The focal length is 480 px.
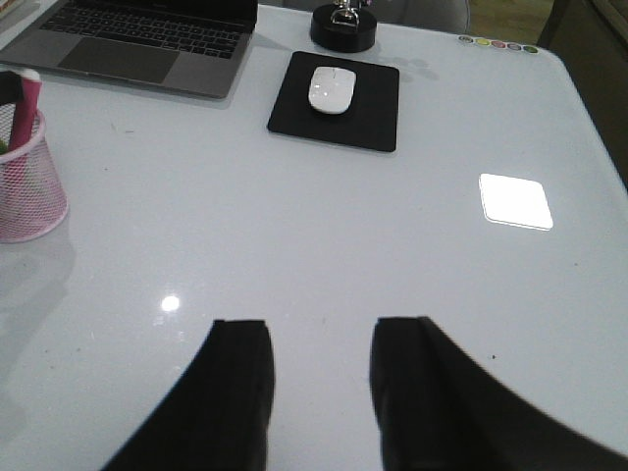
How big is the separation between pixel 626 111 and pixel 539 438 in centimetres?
135.2

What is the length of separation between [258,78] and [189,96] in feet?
0.345

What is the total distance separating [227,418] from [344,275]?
1.303 ft

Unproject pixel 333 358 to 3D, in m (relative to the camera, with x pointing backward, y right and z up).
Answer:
(-0.406, 0.019, -0.113)

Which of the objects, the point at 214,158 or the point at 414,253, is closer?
the point at 414,253

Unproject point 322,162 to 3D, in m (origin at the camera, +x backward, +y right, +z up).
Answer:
(-0.576, 0.014, 0.074)

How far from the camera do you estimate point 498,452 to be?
0.214ft

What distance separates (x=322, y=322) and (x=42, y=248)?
0.266 metres

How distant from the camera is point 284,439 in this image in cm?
35.9

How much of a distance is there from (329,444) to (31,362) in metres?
0.237

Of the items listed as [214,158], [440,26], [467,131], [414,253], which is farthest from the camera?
[440,26]

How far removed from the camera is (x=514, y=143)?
2.108ft

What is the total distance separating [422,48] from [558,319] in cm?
50.6

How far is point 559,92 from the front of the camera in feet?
2.443

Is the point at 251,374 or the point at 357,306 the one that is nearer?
the point at 251,374

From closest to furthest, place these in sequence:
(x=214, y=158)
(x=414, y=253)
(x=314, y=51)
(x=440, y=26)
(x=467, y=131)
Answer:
(x=414, y=253)
(x=214, y=158)
(x=467, y=131)
(x=314, y=51)
(x=440, y=26)

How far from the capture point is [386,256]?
0.487 metres

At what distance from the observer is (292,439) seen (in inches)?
14.17

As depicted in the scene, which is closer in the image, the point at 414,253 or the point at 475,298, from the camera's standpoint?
the point at 475,298

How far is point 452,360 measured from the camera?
0.091 m

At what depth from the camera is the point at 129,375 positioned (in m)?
0.379

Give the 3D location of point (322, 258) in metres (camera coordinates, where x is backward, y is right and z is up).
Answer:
(-0.477, 0.011, -0.034)

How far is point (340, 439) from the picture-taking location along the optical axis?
364 mm
